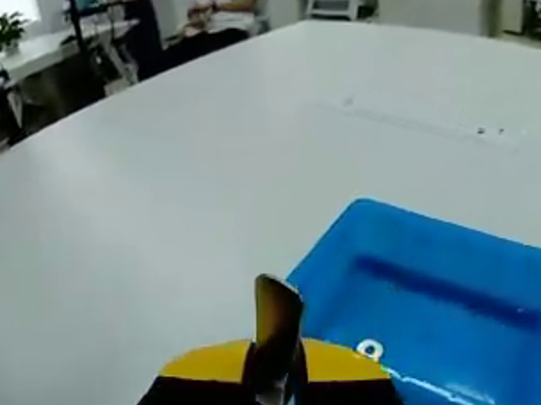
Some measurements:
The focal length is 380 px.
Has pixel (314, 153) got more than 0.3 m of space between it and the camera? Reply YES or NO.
YES
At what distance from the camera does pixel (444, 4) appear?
2.093 m
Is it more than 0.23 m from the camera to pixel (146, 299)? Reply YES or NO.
YES
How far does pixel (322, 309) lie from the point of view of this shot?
0.249 m
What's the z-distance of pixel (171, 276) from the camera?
0.301 m
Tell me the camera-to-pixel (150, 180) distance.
0.430 m
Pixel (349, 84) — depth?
0.596 m
